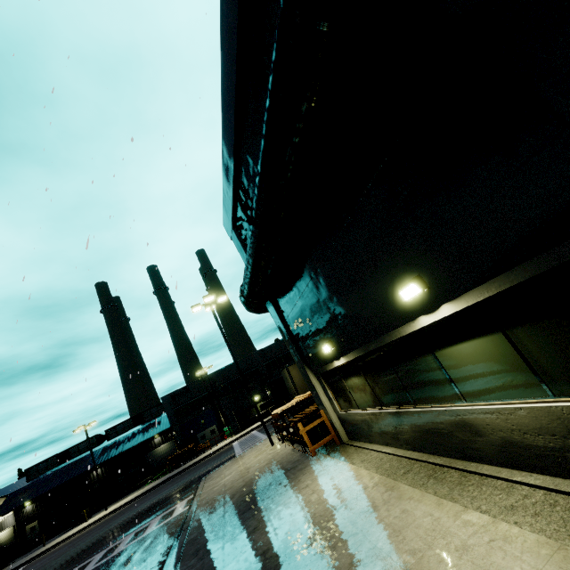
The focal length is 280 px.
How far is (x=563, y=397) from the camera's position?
3525 mm

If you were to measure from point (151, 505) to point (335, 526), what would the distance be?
22359 mm

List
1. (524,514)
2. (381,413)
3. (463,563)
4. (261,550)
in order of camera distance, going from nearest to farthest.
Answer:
(463,563)
(524,514)
(261,550)
(381,413)

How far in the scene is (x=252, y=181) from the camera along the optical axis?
9.59 meters

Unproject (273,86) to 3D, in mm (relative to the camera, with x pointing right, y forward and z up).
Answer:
(-163, 4172, 2901)

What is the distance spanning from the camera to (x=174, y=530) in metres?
11.8

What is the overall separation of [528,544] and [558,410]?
5.05ft

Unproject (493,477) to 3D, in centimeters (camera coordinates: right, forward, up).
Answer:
(337, 460, -311)

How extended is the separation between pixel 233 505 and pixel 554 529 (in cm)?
949

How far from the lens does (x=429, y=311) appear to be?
4797 mm

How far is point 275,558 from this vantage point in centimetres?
540

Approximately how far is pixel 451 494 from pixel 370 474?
224 centimetres

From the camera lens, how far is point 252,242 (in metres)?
7.84

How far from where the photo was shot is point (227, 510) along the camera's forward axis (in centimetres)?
966

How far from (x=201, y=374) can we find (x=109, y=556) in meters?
34.1

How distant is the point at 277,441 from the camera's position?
1736 cm

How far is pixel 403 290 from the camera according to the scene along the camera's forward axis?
193 inches

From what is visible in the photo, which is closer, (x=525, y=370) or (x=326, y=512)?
(x=525, y=370)

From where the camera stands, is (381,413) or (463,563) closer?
(463,563)

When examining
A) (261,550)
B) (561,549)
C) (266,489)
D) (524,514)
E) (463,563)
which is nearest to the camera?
(561,549)

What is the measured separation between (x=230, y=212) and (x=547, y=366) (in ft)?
37.2

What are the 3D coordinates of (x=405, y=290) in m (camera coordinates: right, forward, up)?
(2.06, 4.86, -0.10)

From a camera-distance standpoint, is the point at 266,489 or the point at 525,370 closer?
the point at 525,370
